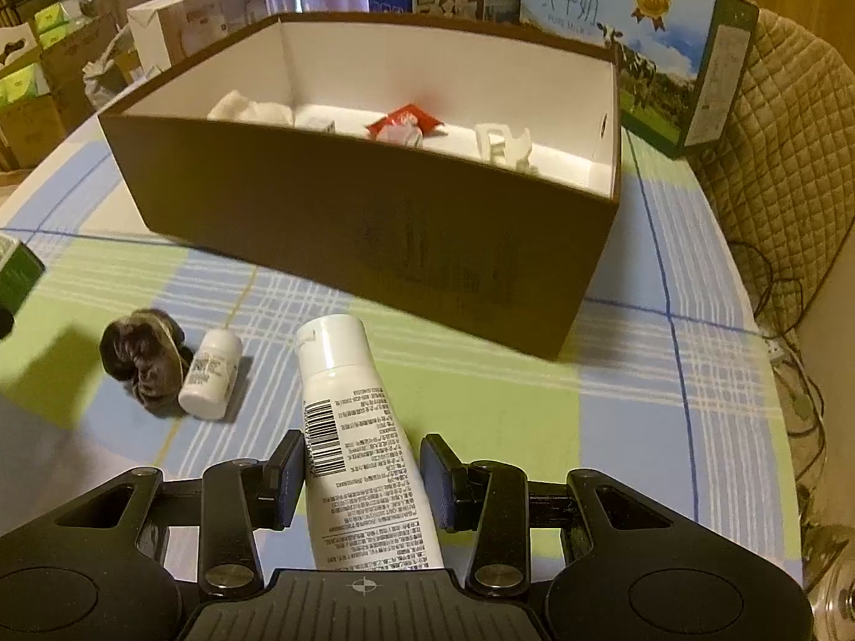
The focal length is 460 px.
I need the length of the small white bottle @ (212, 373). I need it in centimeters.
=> 5.3 centimeters
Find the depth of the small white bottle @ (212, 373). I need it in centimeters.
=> 24.1 centimeters
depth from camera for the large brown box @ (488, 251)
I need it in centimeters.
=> 21.7 centimeters
